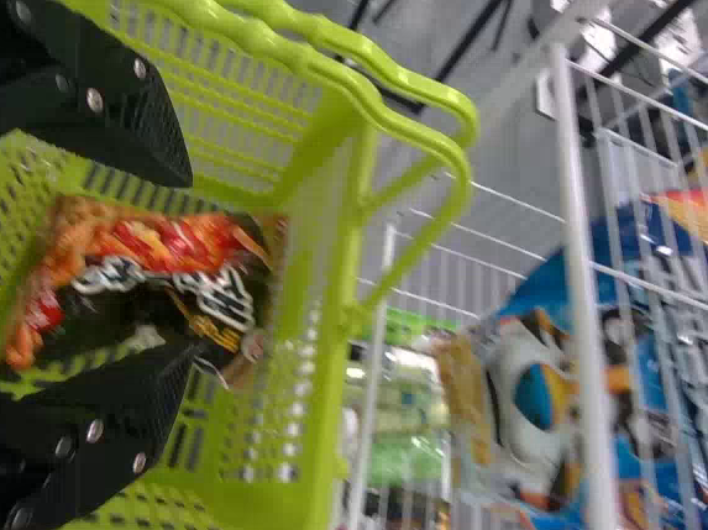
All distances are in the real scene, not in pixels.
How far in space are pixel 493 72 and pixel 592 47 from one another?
77.1cm

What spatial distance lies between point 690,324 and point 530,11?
2.342 metres

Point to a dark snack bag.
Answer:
(153, 278)

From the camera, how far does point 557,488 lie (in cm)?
36.6

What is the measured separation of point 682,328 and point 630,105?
222.3cm

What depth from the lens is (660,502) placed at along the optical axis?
31.3 centimetres

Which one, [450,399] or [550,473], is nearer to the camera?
[550,473]

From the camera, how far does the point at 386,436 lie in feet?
2.249

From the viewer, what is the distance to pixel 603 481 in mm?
197

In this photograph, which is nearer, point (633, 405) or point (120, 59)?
point (120, 59)

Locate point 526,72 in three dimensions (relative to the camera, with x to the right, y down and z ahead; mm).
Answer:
(128, -143, 355)

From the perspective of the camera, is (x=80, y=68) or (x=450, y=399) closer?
(x=80, y=68)

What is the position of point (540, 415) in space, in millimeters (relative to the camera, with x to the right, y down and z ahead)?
(151, 122, 388)

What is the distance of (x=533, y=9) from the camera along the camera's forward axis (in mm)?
2244

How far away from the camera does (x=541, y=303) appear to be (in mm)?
428

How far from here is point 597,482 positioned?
198 mm

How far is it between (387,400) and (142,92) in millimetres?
611

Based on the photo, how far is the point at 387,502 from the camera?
0.657 meters
